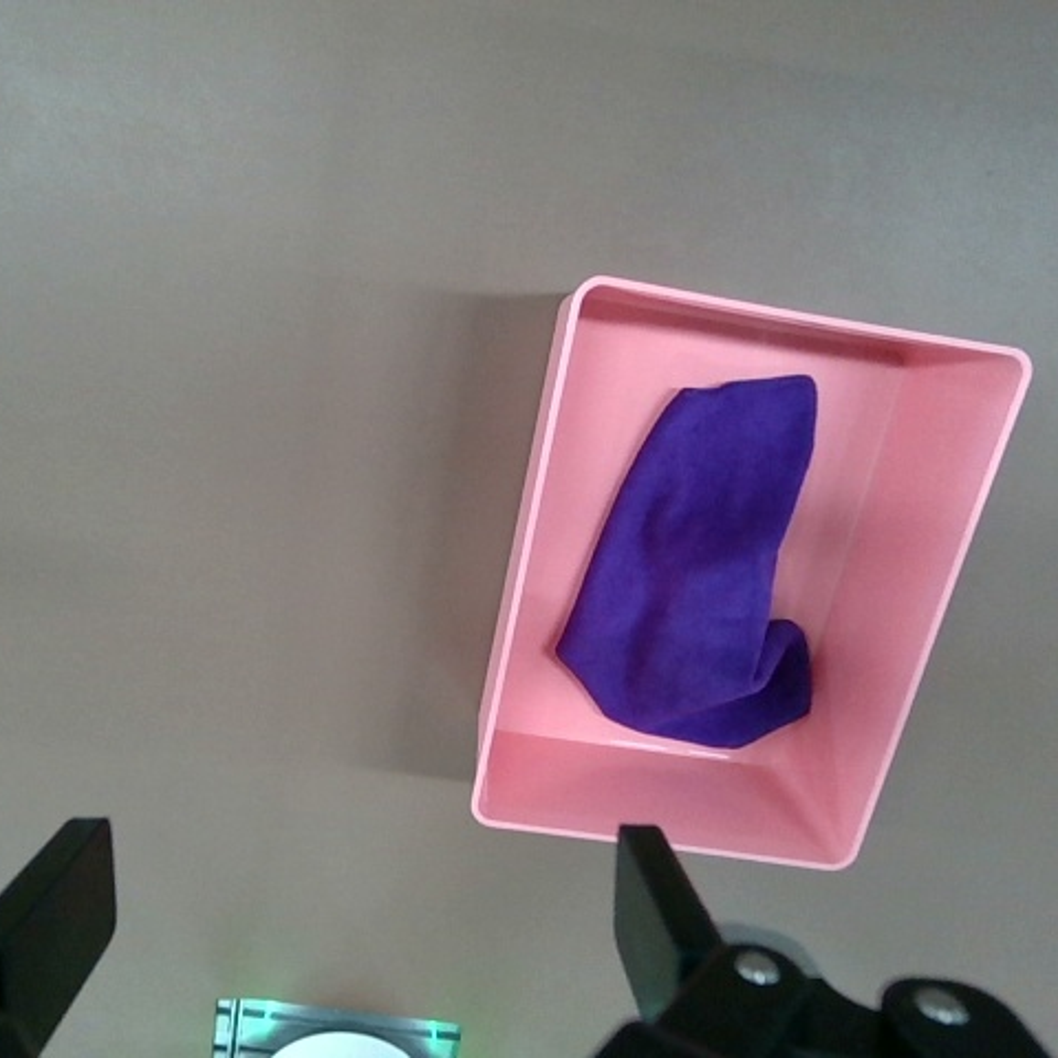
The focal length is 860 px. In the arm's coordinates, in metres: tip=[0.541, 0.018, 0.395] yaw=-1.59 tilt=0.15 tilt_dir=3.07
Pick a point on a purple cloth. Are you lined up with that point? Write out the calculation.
Purple cloth: at (673, 644)
Where the gripper would land: (411, 462)
Error right in the picture: about 0.167 m
Error up in the picture: about -0.117 m
Picture right, in the arm's axes = (cos(yaw), sin(yaw)) = (cos(-1.59), sin(-1.59)) = (-0.019, -1.000)
Picture up, in the arm's axes = (-sin(yaw), cos(yaw)) = (1.000, -0.019)
Move = error right * picture right + error up * picture up = 0.167 * (-0.019, -1.000) + (-0.117) * (1.000, -0.019) = (-0.120, -0.165) m
Target = tip + move = (0.541, 0.018) + (-0.120, -0.165) = (0.421, -0.147) m
Length of the move = sqrt((-0.120)^2 + (-0.165)^2) = 0.204 m
Lined up (within 0.02 m)? 0.204 >= 0.02, so no
